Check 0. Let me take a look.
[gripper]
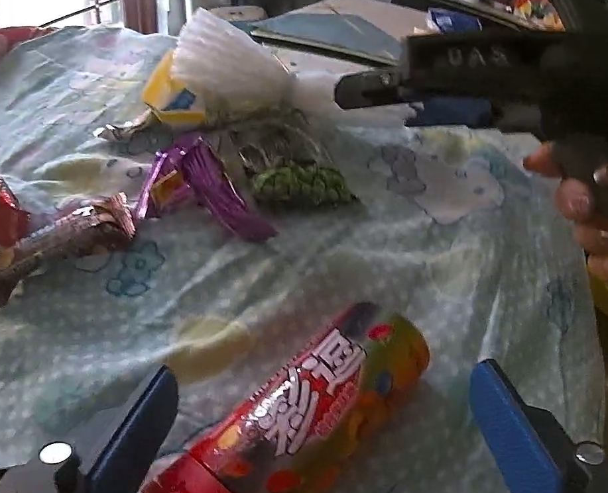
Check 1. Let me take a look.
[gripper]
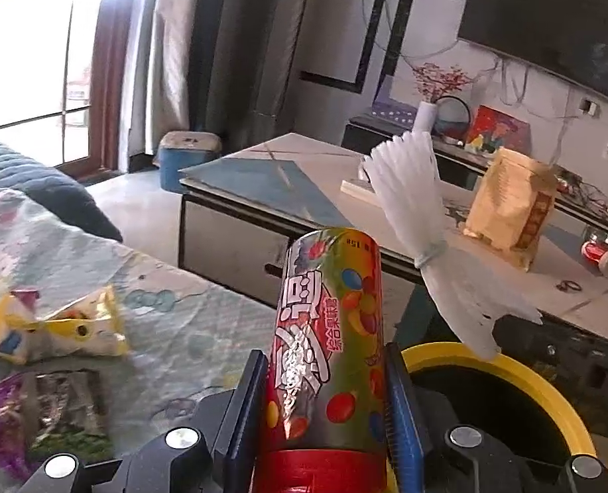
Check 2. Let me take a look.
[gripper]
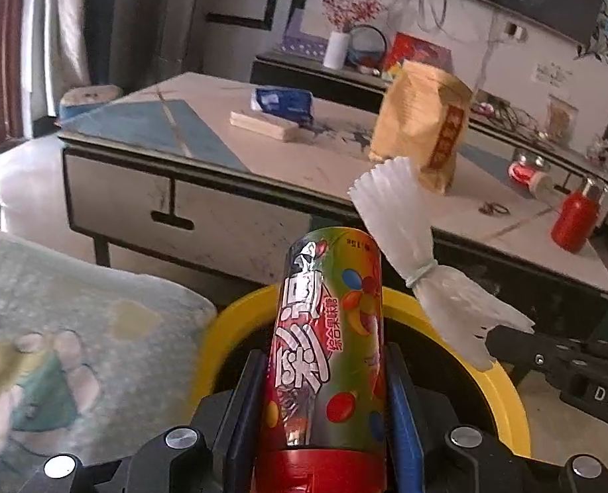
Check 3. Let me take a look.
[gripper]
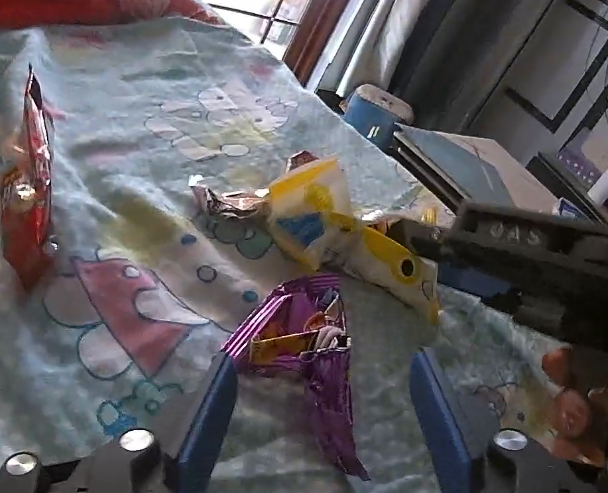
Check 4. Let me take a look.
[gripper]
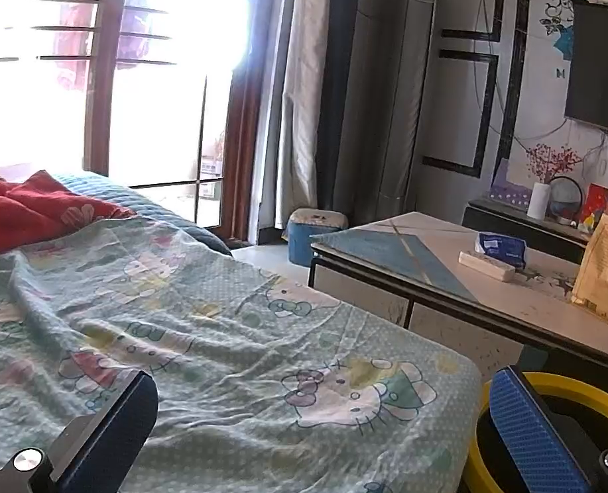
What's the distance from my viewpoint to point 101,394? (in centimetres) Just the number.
26.0
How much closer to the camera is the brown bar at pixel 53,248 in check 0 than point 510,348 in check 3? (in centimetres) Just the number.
7.5
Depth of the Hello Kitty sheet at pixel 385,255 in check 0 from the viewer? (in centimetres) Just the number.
17.5
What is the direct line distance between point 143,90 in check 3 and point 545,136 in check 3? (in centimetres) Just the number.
244.8
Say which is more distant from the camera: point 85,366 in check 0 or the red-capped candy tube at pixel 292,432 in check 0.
point 85,366 in check 0
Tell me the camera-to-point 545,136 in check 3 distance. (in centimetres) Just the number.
207.5
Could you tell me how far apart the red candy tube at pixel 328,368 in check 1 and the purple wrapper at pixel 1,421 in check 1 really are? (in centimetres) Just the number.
20.5
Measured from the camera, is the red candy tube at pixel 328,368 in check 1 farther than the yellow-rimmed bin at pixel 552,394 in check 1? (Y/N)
N
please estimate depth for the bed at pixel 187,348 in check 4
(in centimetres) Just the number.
33.7
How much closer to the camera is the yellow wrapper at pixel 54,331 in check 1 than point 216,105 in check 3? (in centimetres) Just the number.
4.1
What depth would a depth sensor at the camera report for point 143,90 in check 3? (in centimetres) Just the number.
26.2
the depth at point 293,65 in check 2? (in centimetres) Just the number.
183.9
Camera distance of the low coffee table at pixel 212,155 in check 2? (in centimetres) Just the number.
79.0
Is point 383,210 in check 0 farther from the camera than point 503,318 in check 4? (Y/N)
N
